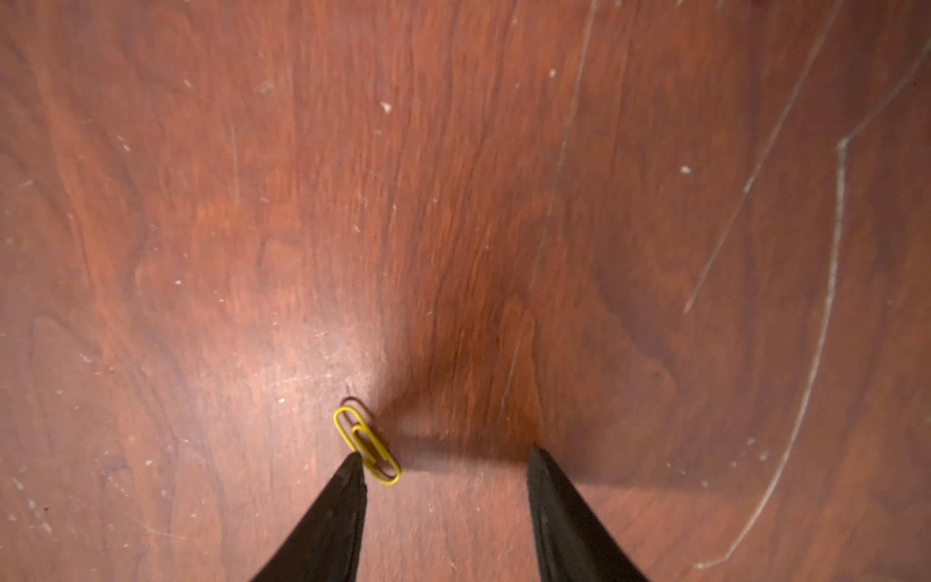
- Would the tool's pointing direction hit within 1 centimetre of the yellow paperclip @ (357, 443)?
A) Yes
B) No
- B) No
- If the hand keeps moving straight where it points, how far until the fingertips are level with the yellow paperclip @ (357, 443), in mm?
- 5 millimetres
